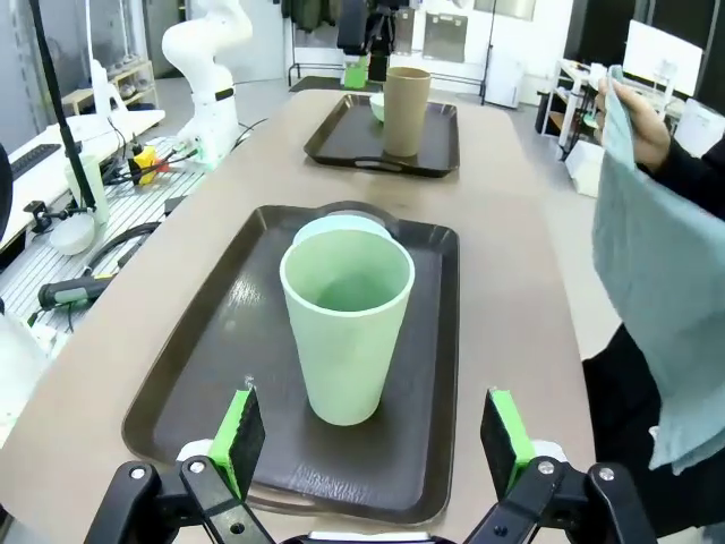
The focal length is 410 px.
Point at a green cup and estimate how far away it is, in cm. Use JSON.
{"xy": [346, 329], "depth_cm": 24.3}
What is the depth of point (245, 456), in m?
0.111
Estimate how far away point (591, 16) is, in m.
3.296
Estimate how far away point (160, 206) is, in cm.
88.0
